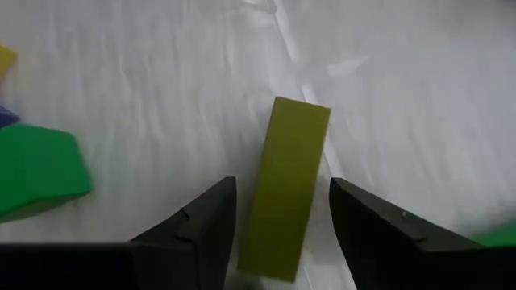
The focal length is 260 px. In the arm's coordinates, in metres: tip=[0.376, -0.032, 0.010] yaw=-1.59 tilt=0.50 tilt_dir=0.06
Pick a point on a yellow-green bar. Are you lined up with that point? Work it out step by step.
Yellow-green bar: pixel (286, 189)
Spot straight below the gripper: (283, 189)
Gap right in the picture ≈ 0.002 m
Gap up in the picture ≈ 0.000 m
Picture right, in the arm's axes = (cos(yaw), sin(yaw)) = (cos(-1.59), sin(-1.59)) = (-0.019, -1.000)
Picture up, in the arm's axes = (-sin(yaw), cos(yaw)) = (1.000, -0.019)
Move = gap right · picture right + gap up · picture up = 0.002 · (-0.019, -1.000) + 0.000 · (1.000, -0.019) = (0.000, -0.002) m
Goal = tip + move = (0.376, -0.032) + (0.000, -0.002) = (0.376, -0.034) m
Length of the move = √(0.000² + (-0.002)²) = 0.002 m
Lined up (within 0.02 m)? 0.002 < 0.02, so yes
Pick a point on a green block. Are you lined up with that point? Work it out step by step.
Green block: pixel (40, 173)
Spot straight below the gripper: (283, 189)
Gap right in the picture ≈ -0.093 m
Gap up in the picture ≈ 0.006 m
Picture right, in the arm's axes = (cos(yaw), sin(yaw)) = (cos(-1.59), sin(-1.59)) = (-0.019, -1.000)
Picture up, in the arm's axes = (-sin(yaw), cos(yaw)) = (1.000, -0.019)
Move = gap right · picture right + gap up · picture up = -0.093 · (-0.019, -1.000) + 0.006 · (1.000, -0.019) = (0.008, 0.093) m
Goal = tip + move = (0.376, -0.032) + (0.008, 0.093) = (0.384, 0.061) m
Length of the move = √(0.008² + 0.093²) = 0.093 m
Lined up (within 0.02 m)? 0.093 ≥ 0.02, so no
